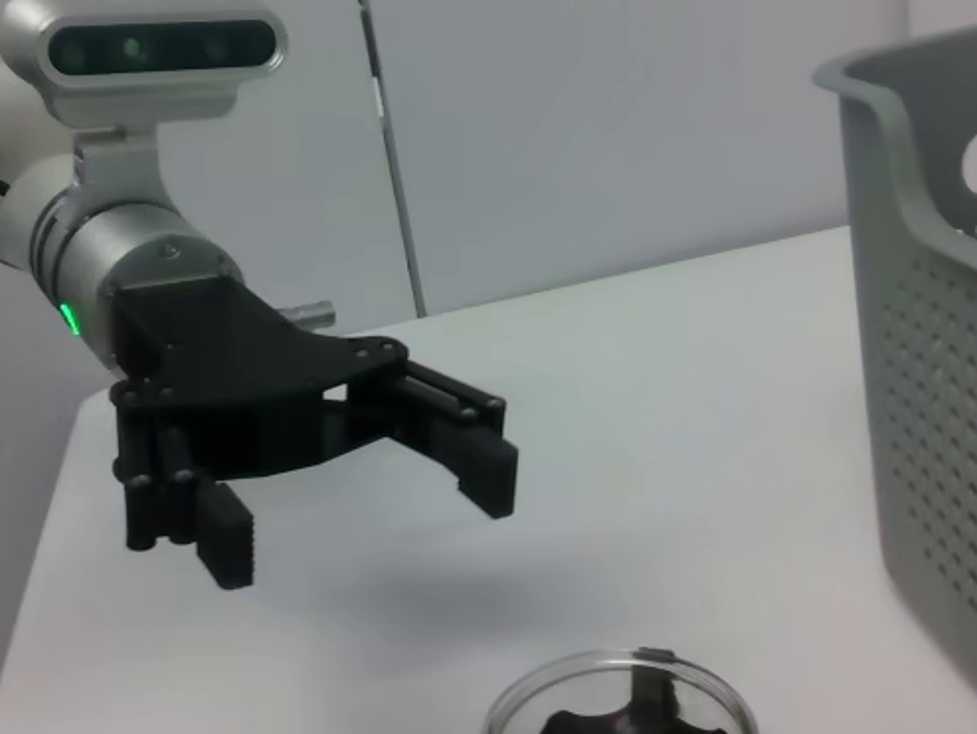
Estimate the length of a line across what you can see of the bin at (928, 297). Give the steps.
Real span ≈ 20.0 cm
Edges: (905, 42), (905, 604)
Span in pixels = 604 − 42 = 562 px
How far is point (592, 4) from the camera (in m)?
0.78
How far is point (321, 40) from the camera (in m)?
0.77
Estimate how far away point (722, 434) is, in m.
0.58
